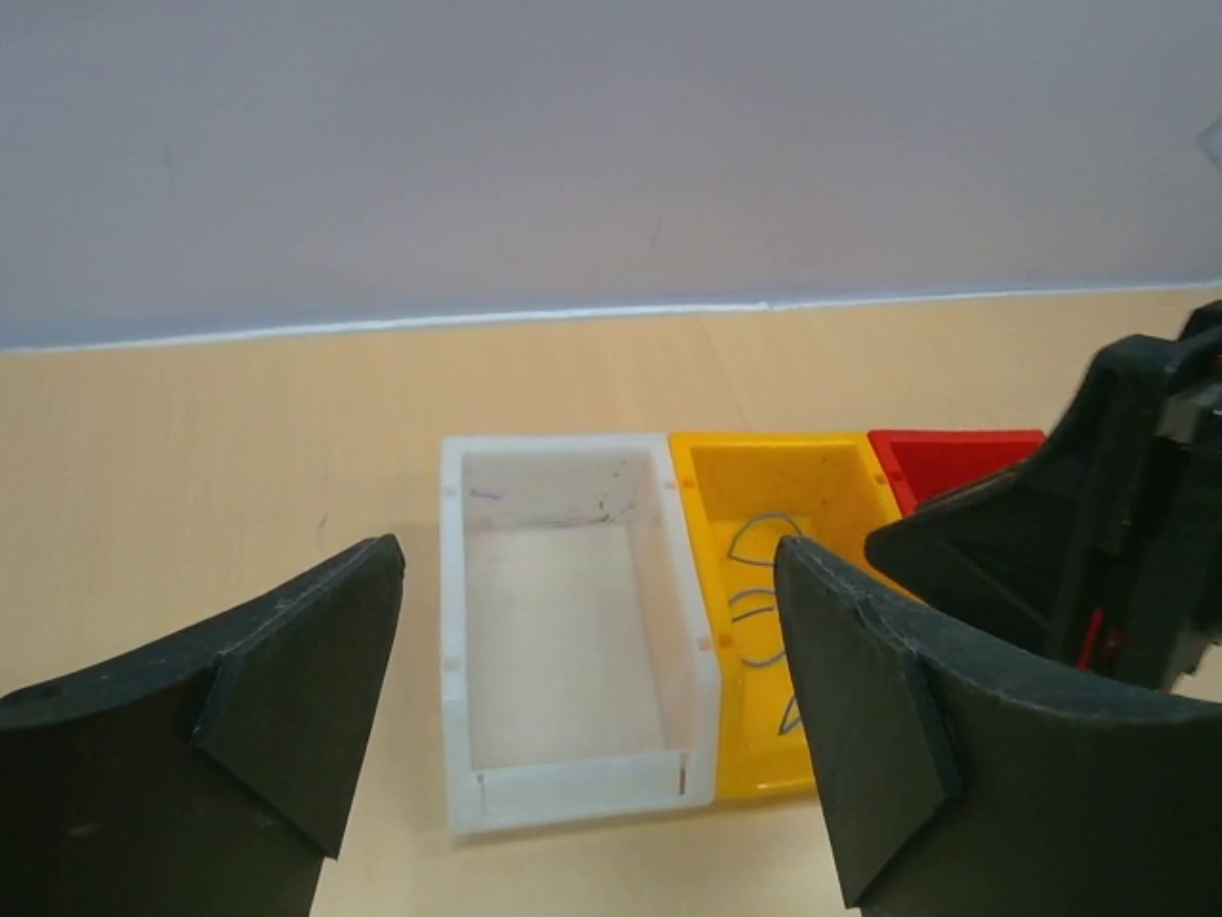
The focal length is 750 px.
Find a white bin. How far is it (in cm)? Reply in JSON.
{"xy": [579, 660], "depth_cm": 40.3}
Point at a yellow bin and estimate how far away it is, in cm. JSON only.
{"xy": [753, 488], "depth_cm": 44.5}
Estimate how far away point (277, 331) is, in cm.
51.6
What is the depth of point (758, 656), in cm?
41.8
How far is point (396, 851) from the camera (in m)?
0.34
